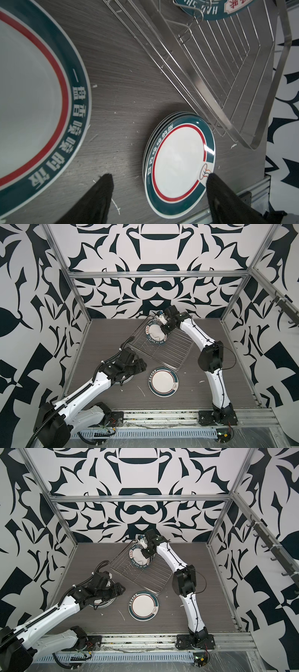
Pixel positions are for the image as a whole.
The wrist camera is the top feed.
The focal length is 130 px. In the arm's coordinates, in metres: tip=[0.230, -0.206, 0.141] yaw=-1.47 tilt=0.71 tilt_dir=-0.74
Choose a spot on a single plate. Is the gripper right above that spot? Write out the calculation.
Single plate: at (10, 88)
Spot straight below the gripper: (112, 141)
Error right in the image ≈ -0.103 m
Error up in the image ≈ 0.069 m
Image right, in the arm's axes = (cos(yaw), sin(yaw)) = (cos(-1.47), sin(-1.47)) = (0.101, -0.995)
Image up, in the arm's axes = (-sin(yaw), cos(yaw)) = (0.995, 0.101)
Move = error right * image right + error up * image up = -0.103 * (0.101, -0.995) + 0.069 * (0.995, 0.101) = (0.058, 0.109) m
Target = tip + move = (0.230, -0.206) + (0.058, 0.109) = (0.288, -0.097) m
Length of the move = sqrt(0.058^2 + 0.109^2) = 0.123 m
Lined up (within 0.02 m)? 0.123 >= 0.02, so no
